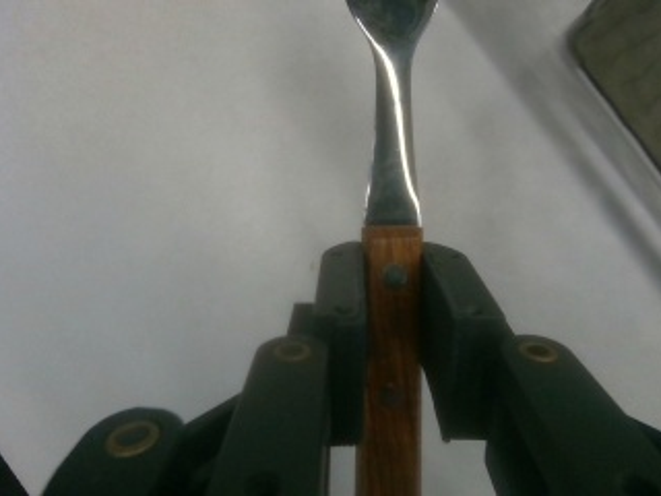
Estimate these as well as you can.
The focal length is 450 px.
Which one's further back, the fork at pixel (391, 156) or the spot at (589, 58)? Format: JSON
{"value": "spot at (589, 58)"}
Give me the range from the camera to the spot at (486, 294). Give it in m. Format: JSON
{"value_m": 0.074}
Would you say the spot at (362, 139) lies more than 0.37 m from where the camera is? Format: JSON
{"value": false}
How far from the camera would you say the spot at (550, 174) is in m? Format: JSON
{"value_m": 0.158}
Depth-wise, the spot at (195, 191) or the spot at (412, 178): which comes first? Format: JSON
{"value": "spot at (412, 178)"}
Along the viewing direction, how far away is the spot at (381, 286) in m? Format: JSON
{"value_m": 0.083}
